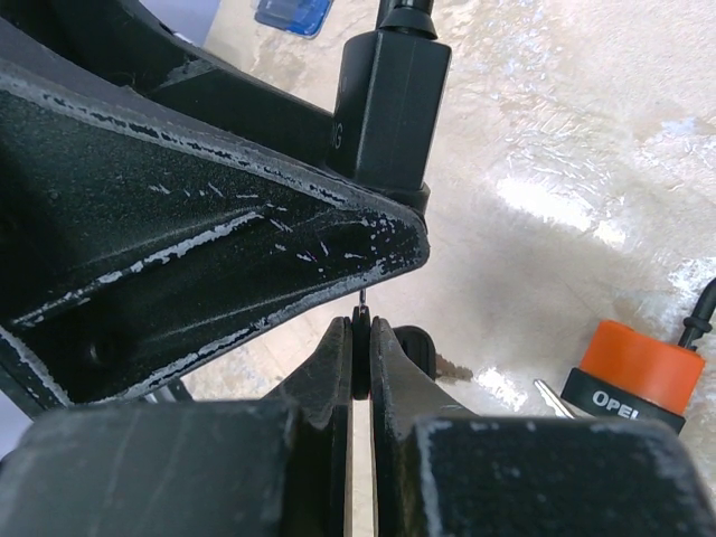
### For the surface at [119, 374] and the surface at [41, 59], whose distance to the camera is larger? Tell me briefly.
Farther: the surface at [119, 374]

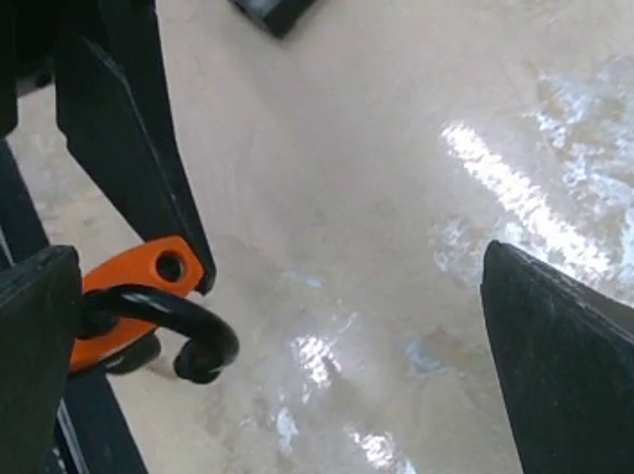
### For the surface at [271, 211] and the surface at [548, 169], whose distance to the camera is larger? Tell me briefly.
Farther: the surface at [271, 211]

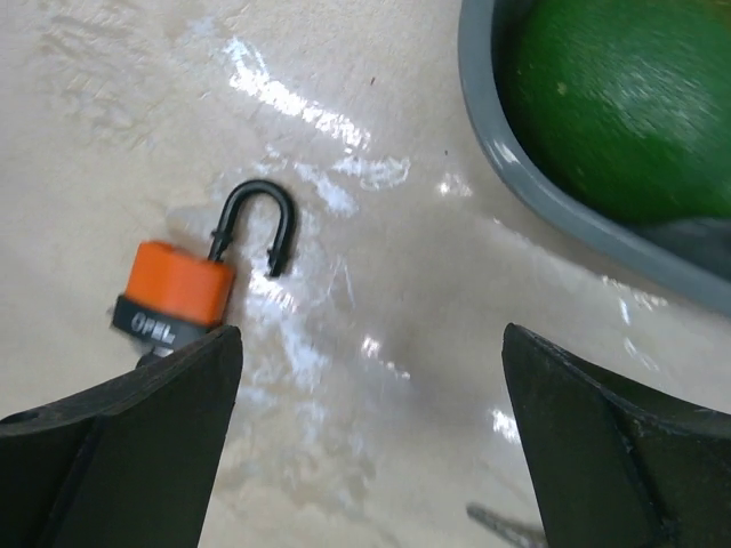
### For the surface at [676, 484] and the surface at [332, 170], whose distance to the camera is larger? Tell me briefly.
Farther: the surface at [332, 170]

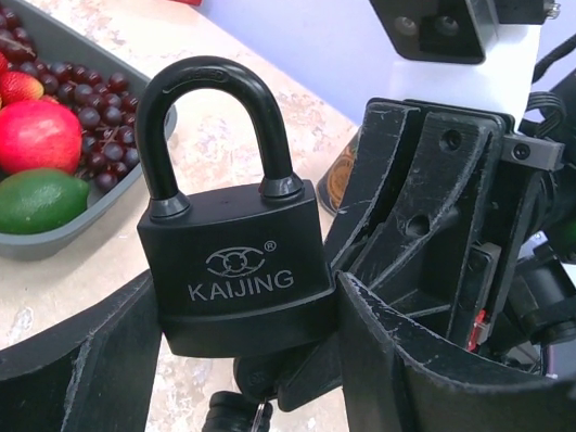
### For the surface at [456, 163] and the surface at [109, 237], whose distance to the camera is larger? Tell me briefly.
Farther: the surface at [109, 237]

